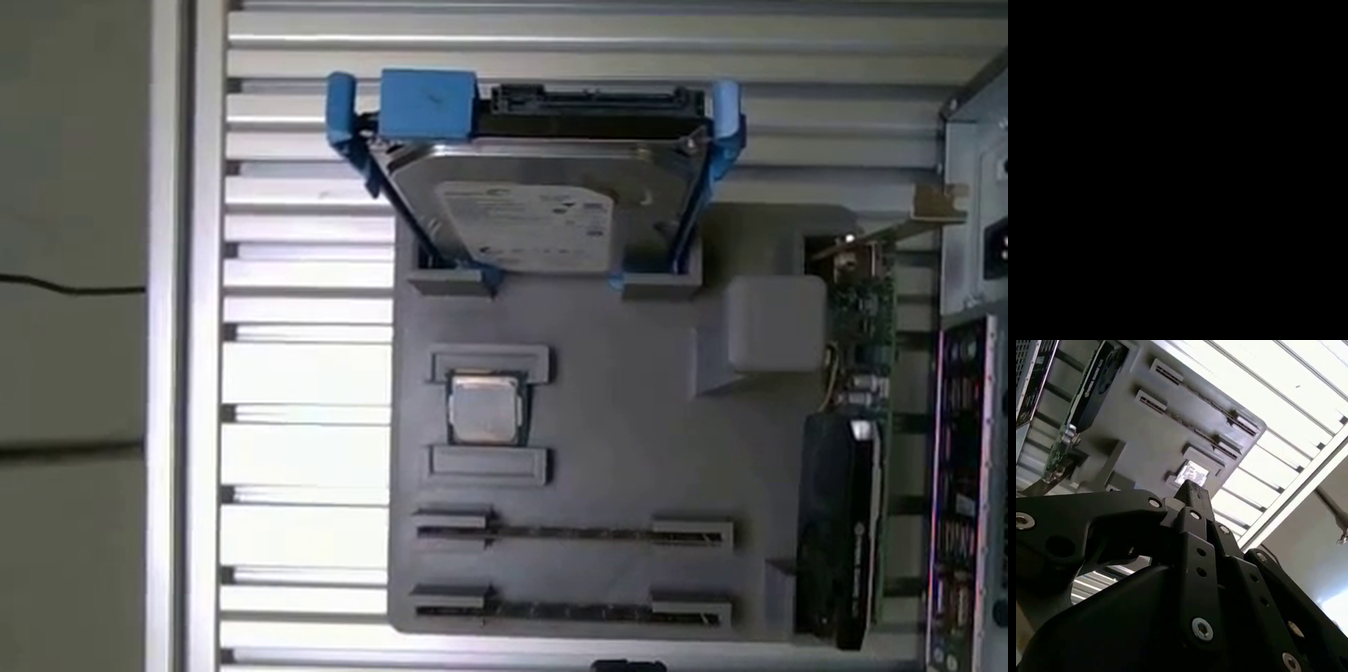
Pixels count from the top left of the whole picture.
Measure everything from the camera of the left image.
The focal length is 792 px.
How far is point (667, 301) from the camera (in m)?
0.369
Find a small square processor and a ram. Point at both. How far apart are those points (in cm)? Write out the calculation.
Small square processor: pixel (483, 408), depth: about 36.3 cm
Ram: pixel (573, 533), depth: about 36.9 cm
Difference in the image plane: about 7.1 cm
Depth difference = 36.9 - 36.3 = 0.6 cm
Straight-line distance = sqrt(difference in the image plane^2 + depth difference^2) = sqrt(7.1^2 + 0.6^2) = 7.1 cm
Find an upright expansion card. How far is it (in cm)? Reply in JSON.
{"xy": [838, 537], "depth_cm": 30.5}
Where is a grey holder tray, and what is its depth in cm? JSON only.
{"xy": [625, 457], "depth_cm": 37.0}
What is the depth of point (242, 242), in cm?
38.0
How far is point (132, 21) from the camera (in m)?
1.207
